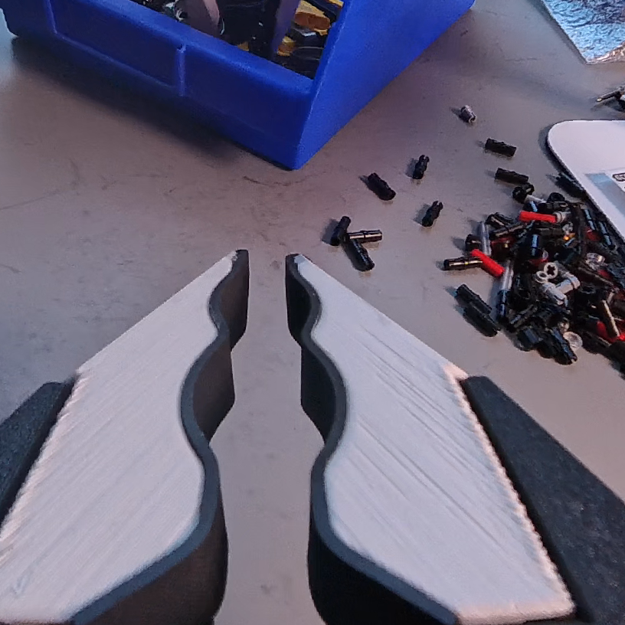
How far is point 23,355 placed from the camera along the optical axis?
0.205 m

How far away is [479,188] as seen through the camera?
31.9 cm

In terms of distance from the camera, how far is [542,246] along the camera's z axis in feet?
0.932

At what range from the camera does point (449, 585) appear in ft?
0.220

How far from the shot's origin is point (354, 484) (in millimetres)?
79

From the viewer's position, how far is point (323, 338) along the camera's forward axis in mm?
105

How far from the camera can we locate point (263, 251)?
0.260 meters

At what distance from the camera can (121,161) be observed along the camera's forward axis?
282 mm

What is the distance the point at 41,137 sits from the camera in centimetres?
28.2
